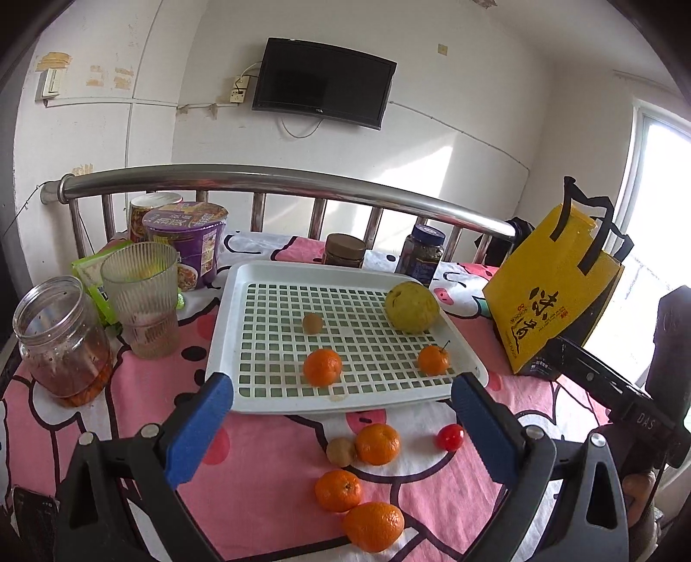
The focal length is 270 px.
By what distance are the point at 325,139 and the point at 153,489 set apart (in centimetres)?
164.4

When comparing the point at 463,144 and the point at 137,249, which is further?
the point at 463,144

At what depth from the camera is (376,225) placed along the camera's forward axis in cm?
64.2

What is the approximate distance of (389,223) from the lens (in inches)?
69.29

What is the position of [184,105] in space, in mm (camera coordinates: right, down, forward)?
(-912, -1120, 1031)

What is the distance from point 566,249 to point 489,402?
40.0 centimetres

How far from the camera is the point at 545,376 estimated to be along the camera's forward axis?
0.34m

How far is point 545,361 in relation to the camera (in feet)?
1.13

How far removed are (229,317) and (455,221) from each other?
2.087 ft

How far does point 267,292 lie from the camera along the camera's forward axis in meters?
0.37

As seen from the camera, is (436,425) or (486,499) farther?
(436,425)

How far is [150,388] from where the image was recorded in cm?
20.4

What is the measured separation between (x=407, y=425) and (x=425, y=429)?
0.02 metres

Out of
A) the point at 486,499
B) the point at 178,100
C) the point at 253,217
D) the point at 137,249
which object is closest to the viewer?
the point at 486,499

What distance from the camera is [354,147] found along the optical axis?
141.7cm

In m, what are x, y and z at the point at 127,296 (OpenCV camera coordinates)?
(-0.191, -0.001, 0.180)

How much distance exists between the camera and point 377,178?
1559 millimetres

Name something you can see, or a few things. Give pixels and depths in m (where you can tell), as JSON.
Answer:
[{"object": "small brown fruit", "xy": [313, 323], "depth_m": 0.312}, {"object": "large yellow-green fruit", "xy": [411, 307], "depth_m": 0.330}, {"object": "white slotted tray", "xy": [242, 277], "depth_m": 0.371}, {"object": "steel rail", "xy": [276, 182], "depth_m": 0.523}, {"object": "yellow paper bag", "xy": [553, 294], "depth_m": 0.314}, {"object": "ribbed glass", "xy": [142, 303]}]
